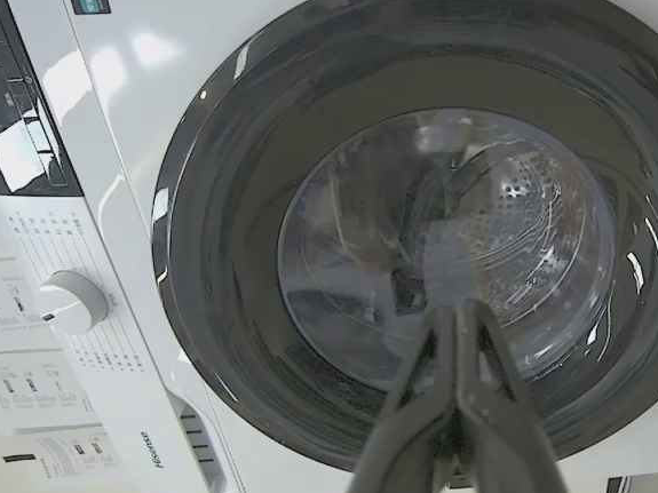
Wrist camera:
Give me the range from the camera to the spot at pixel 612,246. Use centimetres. 47.4 centimetres
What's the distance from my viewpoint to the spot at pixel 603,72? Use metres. 0.394 metres
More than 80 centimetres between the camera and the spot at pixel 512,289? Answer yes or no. No
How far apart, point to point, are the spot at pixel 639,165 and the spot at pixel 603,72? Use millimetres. 84 millimetres
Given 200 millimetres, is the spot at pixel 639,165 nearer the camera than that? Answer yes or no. No
